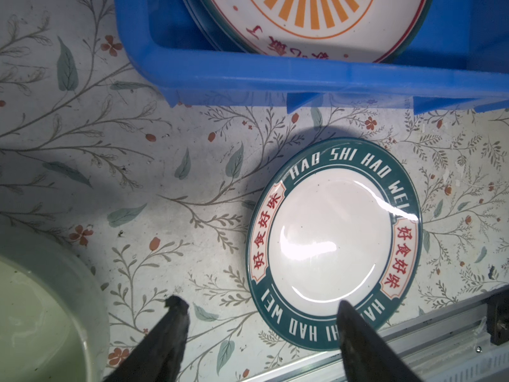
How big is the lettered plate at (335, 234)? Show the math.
Physical size: about 19.9 cm
Opposite edges: (320, 350), (347, 138)
Size in the image = sqrt((347 - 320)^2 + (350 - 138)^2) = 214 px
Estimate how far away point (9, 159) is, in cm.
15.5
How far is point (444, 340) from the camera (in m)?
0.301
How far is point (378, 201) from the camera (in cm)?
23.9
